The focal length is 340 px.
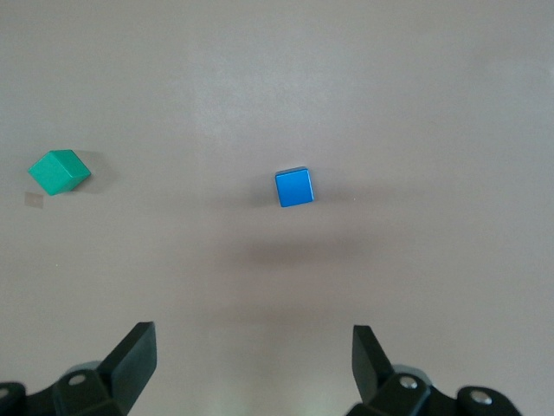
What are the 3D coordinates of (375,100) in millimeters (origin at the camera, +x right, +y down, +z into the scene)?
(147, -167, 510)

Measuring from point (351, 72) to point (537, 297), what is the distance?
0.502 m

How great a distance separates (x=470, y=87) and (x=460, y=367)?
0.488m

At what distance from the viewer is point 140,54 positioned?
1.635ft

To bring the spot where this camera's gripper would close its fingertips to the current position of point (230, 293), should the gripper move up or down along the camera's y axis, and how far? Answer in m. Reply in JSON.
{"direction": "down", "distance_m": 0.086}

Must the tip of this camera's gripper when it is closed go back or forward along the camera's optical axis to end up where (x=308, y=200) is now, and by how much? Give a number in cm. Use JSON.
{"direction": "forward", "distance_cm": 33.3}

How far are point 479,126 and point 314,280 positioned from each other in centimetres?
35.9

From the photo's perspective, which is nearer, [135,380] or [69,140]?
[135,380]

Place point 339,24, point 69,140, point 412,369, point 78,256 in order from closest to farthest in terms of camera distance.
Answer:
point 339,24, point 69,140, point 78,256, point 412,369

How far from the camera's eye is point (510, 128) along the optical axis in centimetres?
51.8

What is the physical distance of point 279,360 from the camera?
0.608m

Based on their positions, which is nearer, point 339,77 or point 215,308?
point 339,77

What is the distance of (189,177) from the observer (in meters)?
0.538

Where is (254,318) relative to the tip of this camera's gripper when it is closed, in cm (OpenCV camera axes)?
(-3.4, 13.3, 42.7)

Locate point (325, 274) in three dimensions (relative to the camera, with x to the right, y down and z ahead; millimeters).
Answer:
(78, 110, 572)

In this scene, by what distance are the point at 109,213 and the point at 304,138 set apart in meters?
0.342

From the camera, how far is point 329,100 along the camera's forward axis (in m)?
0.511

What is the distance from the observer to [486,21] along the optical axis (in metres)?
0.485

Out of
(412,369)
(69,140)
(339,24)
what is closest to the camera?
(339,24)

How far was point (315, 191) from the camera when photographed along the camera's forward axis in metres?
0.541

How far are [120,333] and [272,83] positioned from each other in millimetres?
505

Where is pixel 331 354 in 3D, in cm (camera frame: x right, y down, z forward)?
(9.6, 26.2, 60.5)

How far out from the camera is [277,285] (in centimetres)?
57.7

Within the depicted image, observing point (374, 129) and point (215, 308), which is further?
point (215, 308)

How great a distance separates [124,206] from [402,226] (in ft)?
1.507

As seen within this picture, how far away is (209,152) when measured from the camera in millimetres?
529

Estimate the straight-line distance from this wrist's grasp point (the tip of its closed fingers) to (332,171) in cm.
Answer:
40.1
